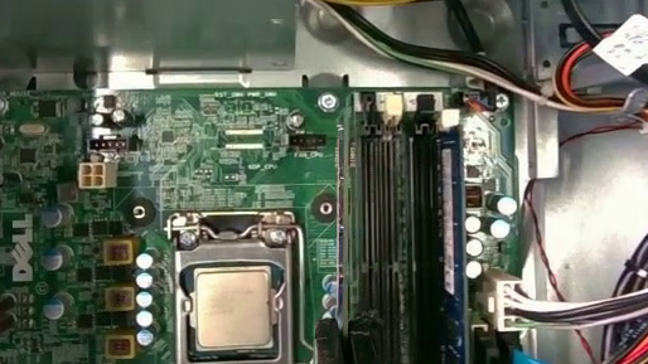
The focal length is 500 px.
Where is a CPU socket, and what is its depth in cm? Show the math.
Pixel: (237, 275)
Edge pixels: (175, 296), (293, 293)
Apparent size = √((293 − 175)² + (296 − 293)²) = 118 px
Physical size ≈ 4.6 cm
Distance = focal length × physical size / apparent size = 500 × 4.6 / 118 = 19.5 cm
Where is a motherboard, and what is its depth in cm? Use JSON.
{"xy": [145, 244], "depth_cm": 19.9}
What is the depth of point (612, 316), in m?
0.16
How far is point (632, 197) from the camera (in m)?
0.23
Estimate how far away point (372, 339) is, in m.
0.13
